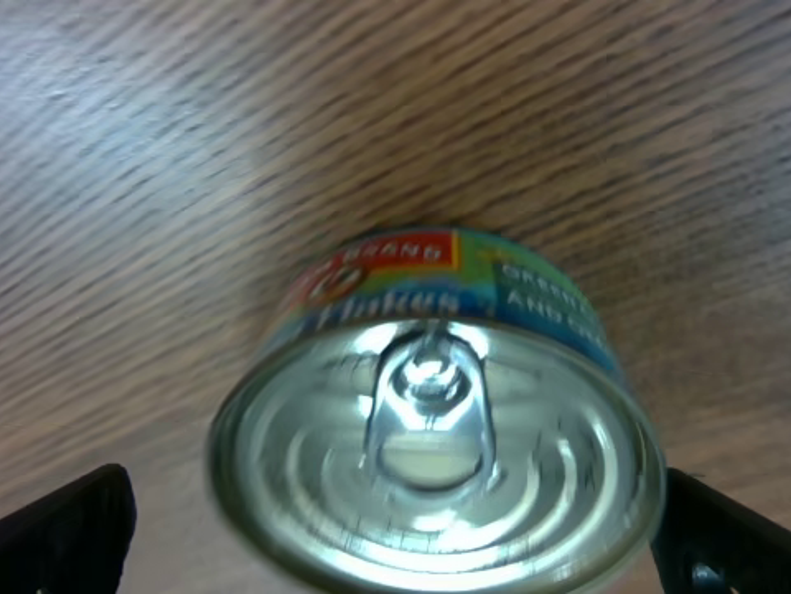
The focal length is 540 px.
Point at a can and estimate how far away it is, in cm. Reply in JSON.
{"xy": [437, 456], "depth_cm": 8.4}
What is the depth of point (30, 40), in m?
0.09
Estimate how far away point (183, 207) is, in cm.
10.3
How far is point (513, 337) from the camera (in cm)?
7.2
